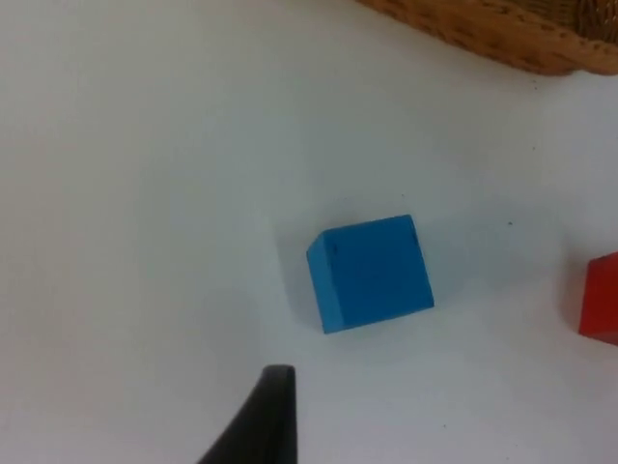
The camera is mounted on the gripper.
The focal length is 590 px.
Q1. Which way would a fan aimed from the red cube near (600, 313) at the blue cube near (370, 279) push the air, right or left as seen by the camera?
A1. left

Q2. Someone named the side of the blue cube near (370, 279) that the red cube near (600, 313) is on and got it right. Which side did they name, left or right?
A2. right

